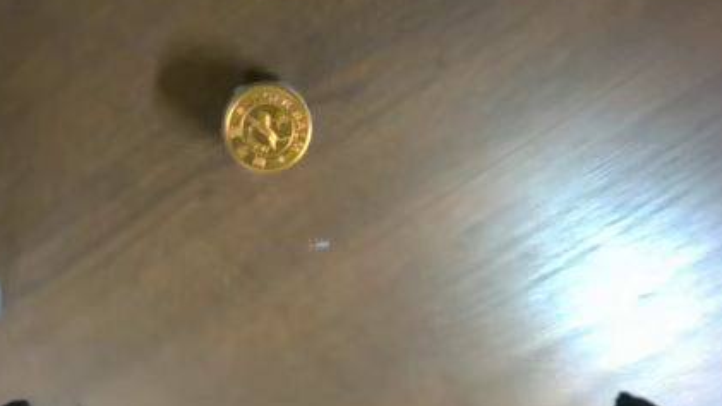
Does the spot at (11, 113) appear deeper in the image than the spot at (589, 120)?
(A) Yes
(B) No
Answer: B
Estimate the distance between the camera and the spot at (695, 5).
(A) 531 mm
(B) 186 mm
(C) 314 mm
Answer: C
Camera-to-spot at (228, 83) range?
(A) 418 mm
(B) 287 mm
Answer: B
